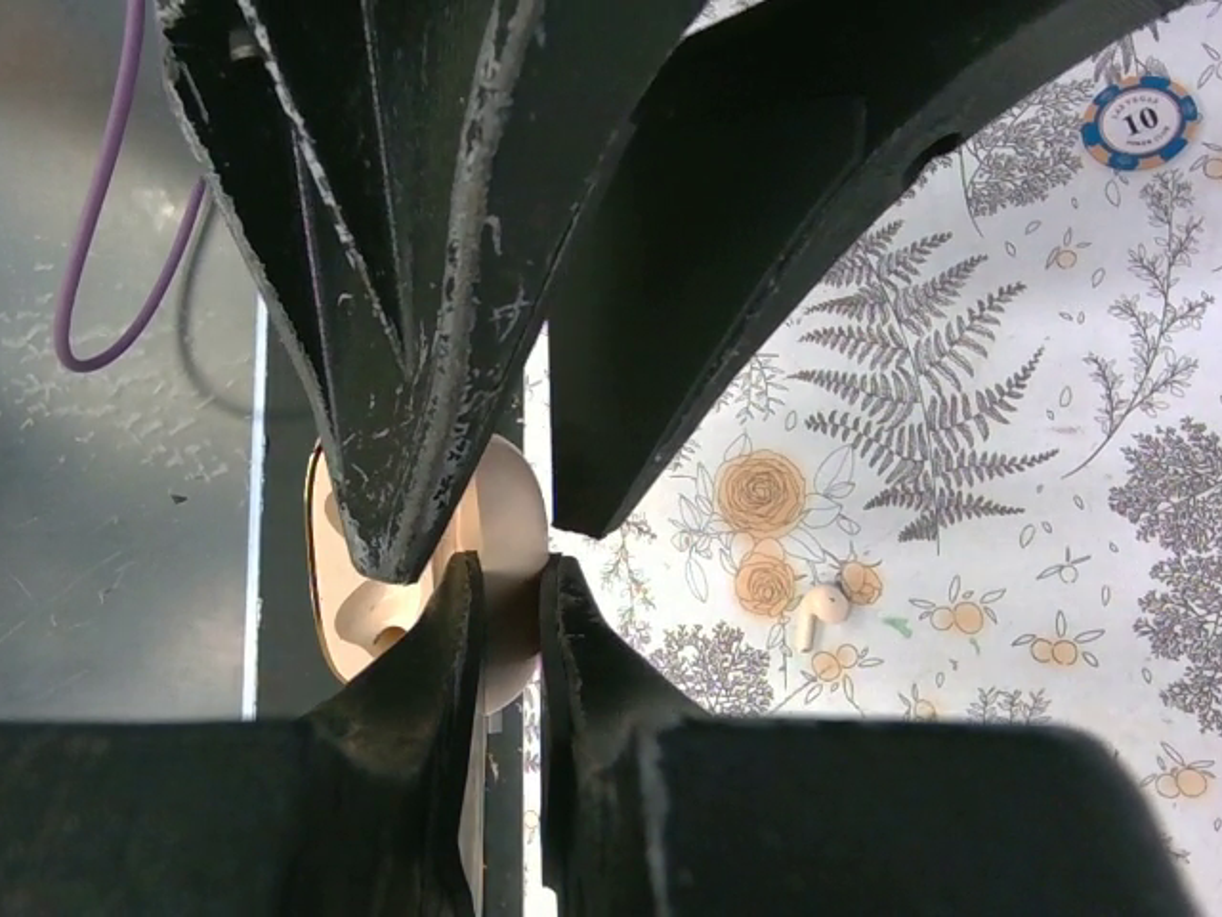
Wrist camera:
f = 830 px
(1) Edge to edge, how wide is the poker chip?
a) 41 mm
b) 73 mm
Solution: a)
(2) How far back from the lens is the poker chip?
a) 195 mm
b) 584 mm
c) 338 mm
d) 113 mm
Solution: c)
